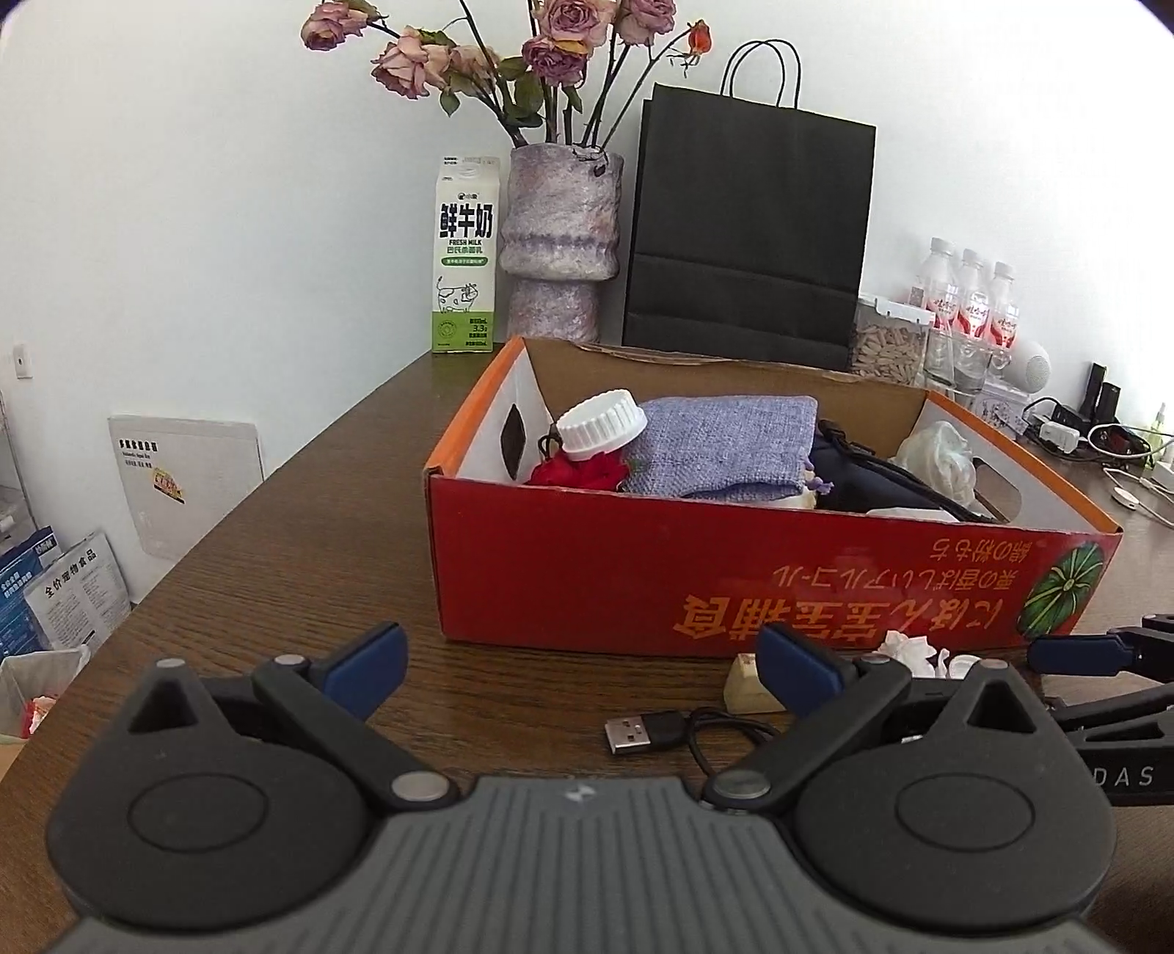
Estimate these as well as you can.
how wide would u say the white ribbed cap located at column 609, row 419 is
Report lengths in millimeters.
38
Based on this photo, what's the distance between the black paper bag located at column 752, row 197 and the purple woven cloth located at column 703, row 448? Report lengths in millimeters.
414
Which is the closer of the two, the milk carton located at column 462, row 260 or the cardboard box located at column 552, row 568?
cardboard box
